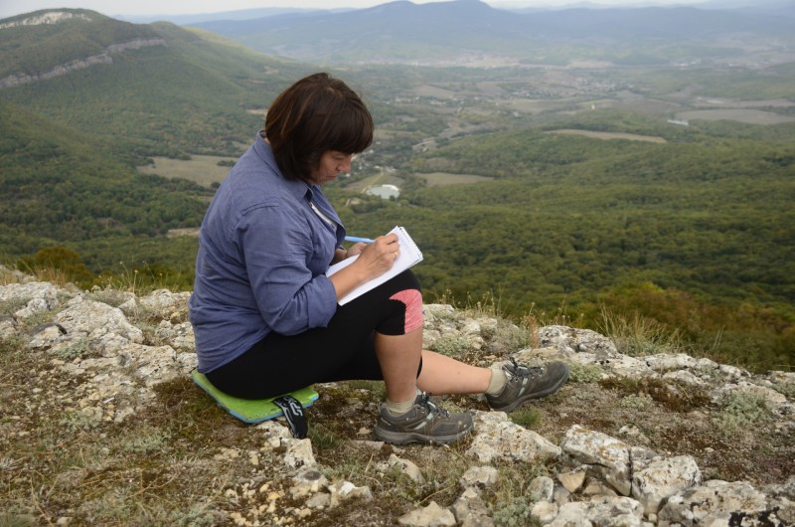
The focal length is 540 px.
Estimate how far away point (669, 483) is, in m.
2.352
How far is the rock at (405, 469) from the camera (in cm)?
260.7
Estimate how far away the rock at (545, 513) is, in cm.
219.5
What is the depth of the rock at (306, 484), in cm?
237.5
